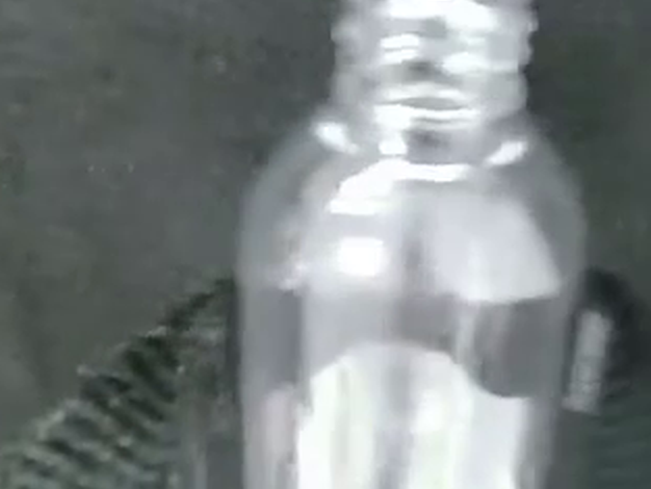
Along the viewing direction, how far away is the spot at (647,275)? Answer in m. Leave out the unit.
0.138

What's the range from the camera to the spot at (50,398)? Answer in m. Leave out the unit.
0.166

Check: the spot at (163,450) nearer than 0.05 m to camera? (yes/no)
no

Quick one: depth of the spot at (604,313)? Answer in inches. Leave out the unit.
4.8

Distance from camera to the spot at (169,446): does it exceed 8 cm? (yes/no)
yes

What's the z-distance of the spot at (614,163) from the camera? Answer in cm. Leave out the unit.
12.8

